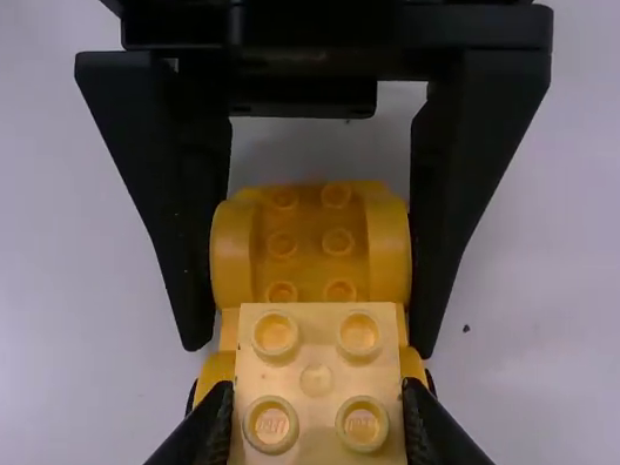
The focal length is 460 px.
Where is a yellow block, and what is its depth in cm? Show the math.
Pixel: (317, 449)
Edge pixels: (235, 408), (401, 408)
Size in the image = 401 - 235 = 166 px
True size: about 3.0 cm
Distance = focal length * true size / size in the image = 460 * 3.0 / 166 = 8.3 cm
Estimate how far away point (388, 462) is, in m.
0.080
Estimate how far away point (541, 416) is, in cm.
12.9
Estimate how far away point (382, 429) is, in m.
0.080
